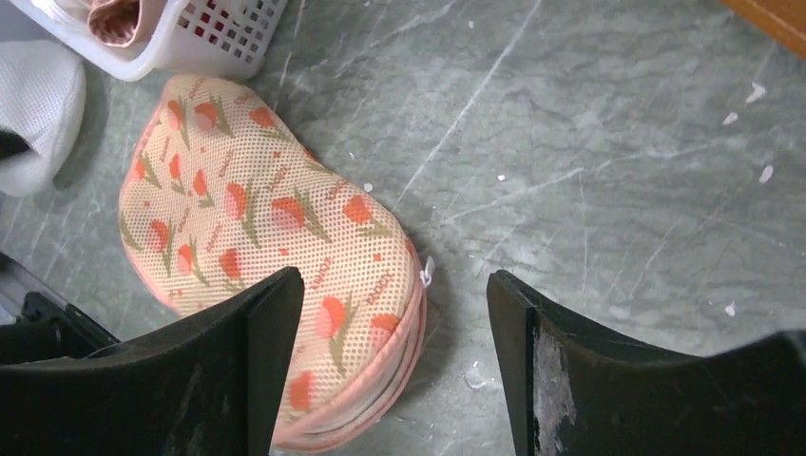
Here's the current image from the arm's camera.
Question: Distance between end-effector fingertips and the small white tag near column 429, row 261? Answer in a sentence.
Answer: The small white tag near column 429, row 261 is 124 mm away.

